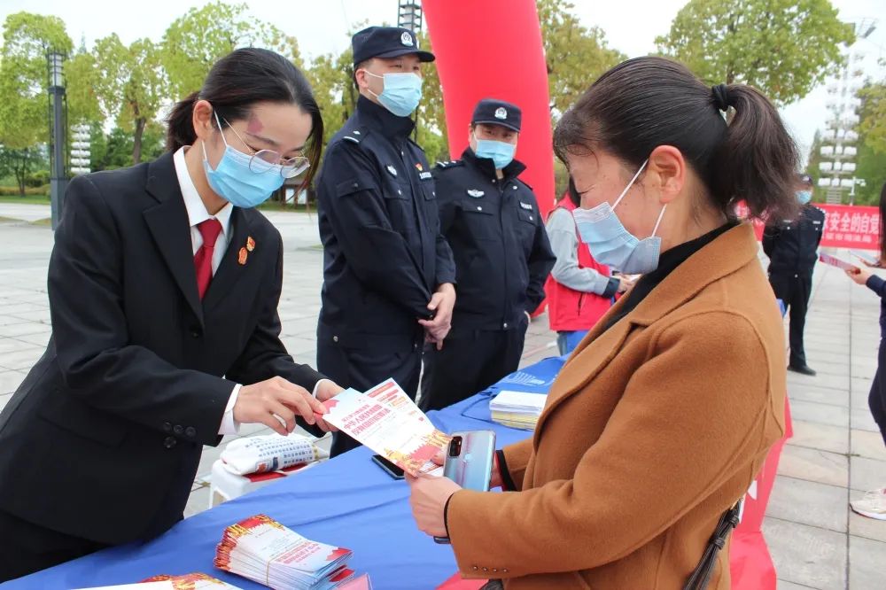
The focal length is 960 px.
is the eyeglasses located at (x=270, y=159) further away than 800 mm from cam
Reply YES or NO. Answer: YES
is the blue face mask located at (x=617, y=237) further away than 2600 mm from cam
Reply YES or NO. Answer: NO
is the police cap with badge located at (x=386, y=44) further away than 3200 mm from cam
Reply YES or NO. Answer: NO
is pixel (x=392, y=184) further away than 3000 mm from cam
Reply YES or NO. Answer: NO
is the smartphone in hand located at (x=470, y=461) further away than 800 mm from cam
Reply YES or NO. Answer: YES
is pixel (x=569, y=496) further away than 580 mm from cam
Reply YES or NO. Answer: YES
